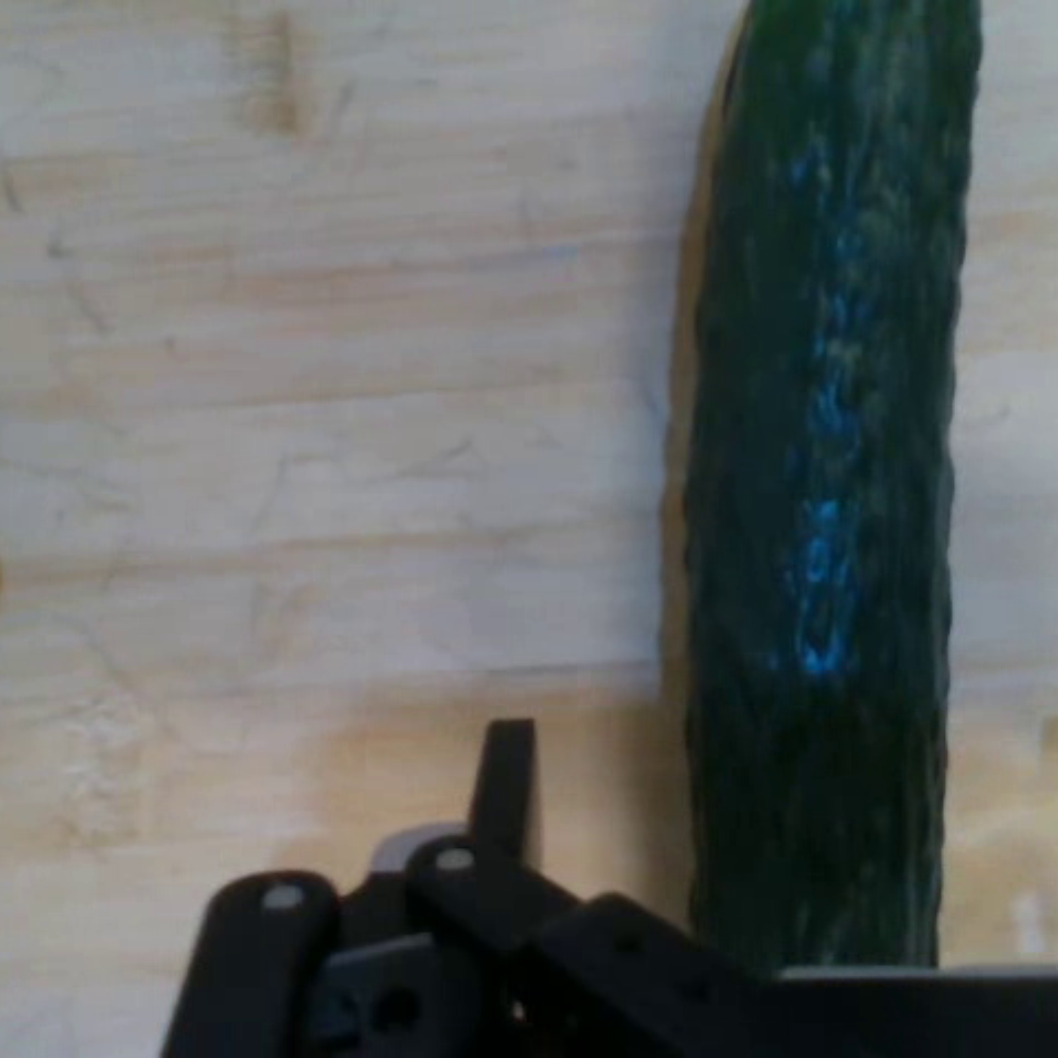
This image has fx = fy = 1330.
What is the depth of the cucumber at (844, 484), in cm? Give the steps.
Actual span ≈ 3.9 cm
Opposite edges: (689, 477), (951, 490)
Span in the image = √((951 - 689)² + (490 - 477)²) = 262 px
Distance = focal length × actual span / span in the image = 1330 × 3.9 / 262 = 19.8 cm
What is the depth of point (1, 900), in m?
0.225
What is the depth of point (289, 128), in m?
0.241
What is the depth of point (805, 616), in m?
0.187
